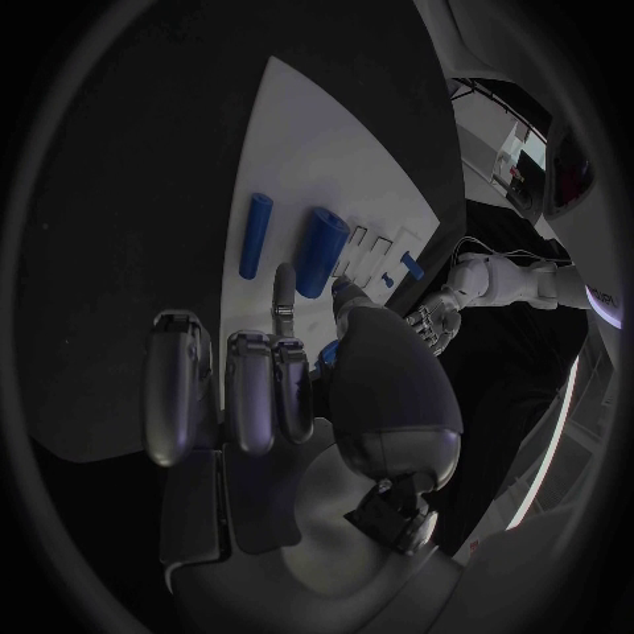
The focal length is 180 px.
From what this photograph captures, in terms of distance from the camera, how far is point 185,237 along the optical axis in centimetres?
9.2

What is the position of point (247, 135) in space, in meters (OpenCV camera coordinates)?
(-0.033, -0.074, 0.069)

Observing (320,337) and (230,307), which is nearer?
(230,307)

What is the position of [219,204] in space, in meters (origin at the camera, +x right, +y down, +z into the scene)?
(-0.056, -0.054, 0.090)

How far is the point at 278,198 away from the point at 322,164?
0.04 meters

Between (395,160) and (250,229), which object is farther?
(395,160)

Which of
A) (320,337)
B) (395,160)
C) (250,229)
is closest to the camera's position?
(250,229)

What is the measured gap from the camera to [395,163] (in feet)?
0.43

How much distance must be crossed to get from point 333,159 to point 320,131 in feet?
0.07

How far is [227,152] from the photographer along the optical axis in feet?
0.24

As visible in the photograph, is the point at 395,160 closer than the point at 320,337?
Yes

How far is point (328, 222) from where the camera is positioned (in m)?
0.12

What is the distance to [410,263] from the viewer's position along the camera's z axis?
251mm

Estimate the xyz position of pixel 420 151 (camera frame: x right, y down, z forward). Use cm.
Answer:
(11.2, -13.8, 13.4)

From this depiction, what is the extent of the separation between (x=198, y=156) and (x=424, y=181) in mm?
236

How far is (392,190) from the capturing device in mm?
152

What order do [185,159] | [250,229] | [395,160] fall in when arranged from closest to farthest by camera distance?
[185,159]
[250,229]
[395,160]

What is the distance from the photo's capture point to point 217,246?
0.11 metres

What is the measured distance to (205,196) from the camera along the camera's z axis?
82mm

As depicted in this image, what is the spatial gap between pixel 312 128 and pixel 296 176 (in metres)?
0.03

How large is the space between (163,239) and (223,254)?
44mm

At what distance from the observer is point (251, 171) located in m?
0.08

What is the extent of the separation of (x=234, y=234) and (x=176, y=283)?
0.06 m
